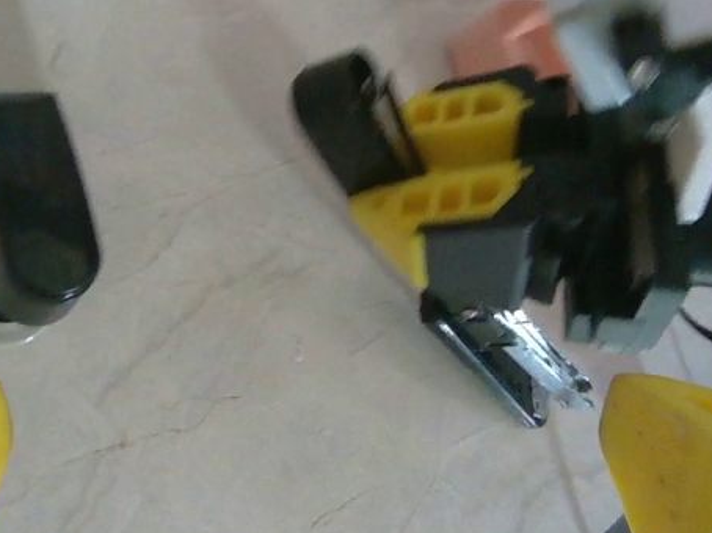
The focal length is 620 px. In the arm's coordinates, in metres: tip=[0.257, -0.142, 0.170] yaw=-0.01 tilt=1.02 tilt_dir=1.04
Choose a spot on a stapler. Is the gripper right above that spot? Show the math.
Stapler: pixel (497, 364)
Spot straight below the gripper: (17, 416)
Offset right in the image ≈ 0.230 m
Offset up in the image ≈ 0.025 m
Image right, in the arm's axes = (cos(yaw), sin(yaw)) = (cos(-0.01), sin(-0.01)) = (1.000, -0.010)
Image up, in the arm's axes = (-sin(yaw), cos(yaw)) = (0.010, 1.000)
Move = offset right × image right + offset up × image up = 0.230 × (1.000, -0.010) + 0.025 × (0.010, 1.000) = (0.230, 0.023) m
Target = tip + move = (0.257, -0.142) + (0.230, 0.023) = (0.487, -0.119) m
Length of the move = √(0.230² + 0.023²) = 0.231 m
Lined up (within 0.02 m)? 0.231 ≥ 0.02, so no
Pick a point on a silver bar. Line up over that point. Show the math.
Silver bar: pixel (3, 192)
Spot straight below the gripper: (17, 416)
Offset right in the image ≈ -0.029 m
Offset up in the image ≈ 0.057 m
Image right, in the arm's axes = (cos(yaw), sin(yaw)) = (cos(-0.01), sin(-0.01)) = (1.000, -0.010)
Image up, in the arm's axes = (-sin(yaw), cos(yaw)) = (0.010, 1.000)
Move = offset right × image right + offset up × image up = -0.029 × (1.000, -0.010) + 0.057 × (0.010, 1.000) = (-0.028, 0.057) m
Target = tip + move = (0.257, -0.142) + (-0.028, 0.057) = (0.229, -0.085) m
Length of the move = √((-0.028)² + 0.057²) = 0.064 m
Already lined up (within 0.02 m)? 0.064 ≥ 0.02, so no
